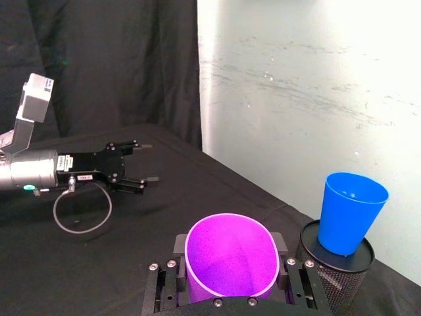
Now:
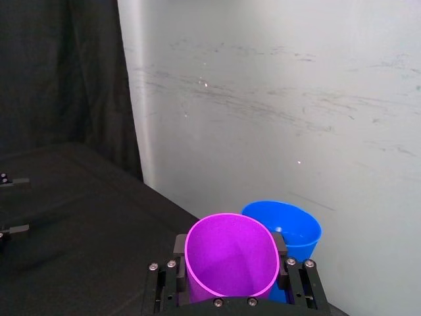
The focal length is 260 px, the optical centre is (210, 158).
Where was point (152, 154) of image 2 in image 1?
[212, 139]
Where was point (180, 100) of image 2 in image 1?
[244, 91]
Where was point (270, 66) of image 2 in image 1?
[336, 63]
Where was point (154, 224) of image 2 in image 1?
[232, 193]
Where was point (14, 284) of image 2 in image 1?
[138, 221]
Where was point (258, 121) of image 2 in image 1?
[320, 114]
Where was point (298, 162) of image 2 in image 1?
[356, 152]
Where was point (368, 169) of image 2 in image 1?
out of view
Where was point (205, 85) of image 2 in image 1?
[270, 79]
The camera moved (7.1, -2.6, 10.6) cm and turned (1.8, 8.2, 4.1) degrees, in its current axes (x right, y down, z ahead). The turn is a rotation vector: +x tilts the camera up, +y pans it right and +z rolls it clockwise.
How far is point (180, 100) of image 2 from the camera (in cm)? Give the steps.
Same point in image 1: (244, 91)
Lens distortion: small
Without the rotation = (244, 91) rotated by (-1.8, -8.2, -4.1) degrees = (202, 99)
Disparity in x = 202 - 180 = 22 px
Pixels from centre = 202 - 210 = -8 px
Depth = (focal length · move right - pixels from centre · move ahead) / disparity = (260 · 7.1 - (-8) · 10.6) / 22 = (1846 - (-84.8)) / 22 = 1930.8 / 22 = 87.8 cm
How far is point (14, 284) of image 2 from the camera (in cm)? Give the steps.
Same point in image 1: (138, 221)
Lens distortion: small
Without the rotation = (138, 221) rotated by (-1.8, -8.2, -4.1) degrees = (101, 240)
Disparity in x = 101 - 14 = 87 px
Pixels from centre = 101 - 210 = -109 px
Depth = (focal length · move right - pixels from centre · move ahead) / disparity = (260 · 7.1 - (-109) · 10.6) / 87 = (1846 - (-1155.4)) / 87 = 3001.4 / 87 = 34.5 cm
